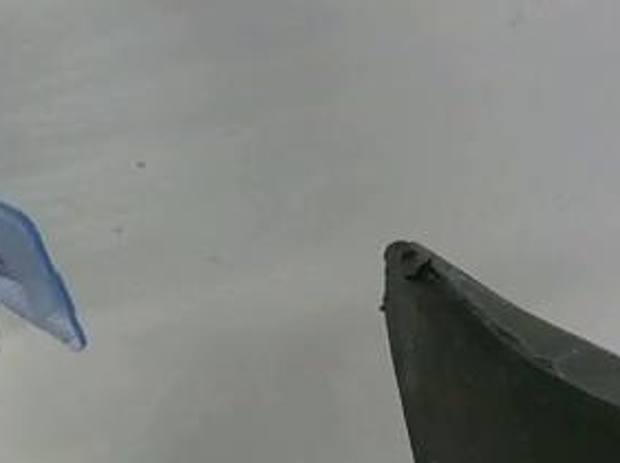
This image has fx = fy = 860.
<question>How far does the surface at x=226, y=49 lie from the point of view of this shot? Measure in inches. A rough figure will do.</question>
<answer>about 10 in</answer>
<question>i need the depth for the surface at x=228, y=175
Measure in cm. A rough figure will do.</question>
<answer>about 26 cm</answer>
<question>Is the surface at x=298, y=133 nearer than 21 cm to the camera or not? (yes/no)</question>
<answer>no</answer>
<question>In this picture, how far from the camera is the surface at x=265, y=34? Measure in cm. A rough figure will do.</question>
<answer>about 26 cm</answer>
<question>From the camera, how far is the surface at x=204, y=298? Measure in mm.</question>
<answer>about 262 mm</answer>
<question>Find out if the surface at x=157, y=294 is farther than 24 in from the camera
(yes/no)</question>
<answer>no</answer>
